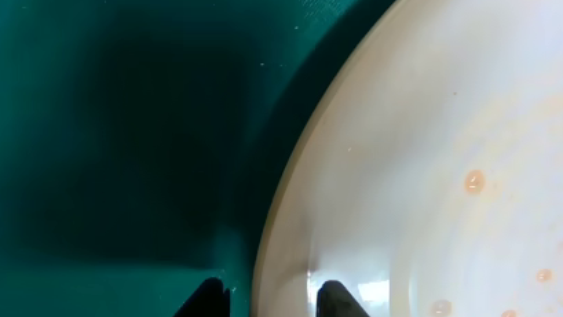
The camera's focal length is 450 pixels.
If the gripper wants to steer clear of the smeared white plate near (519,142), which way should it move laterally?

left

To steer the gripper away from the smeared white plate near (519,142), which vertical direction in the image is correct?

down

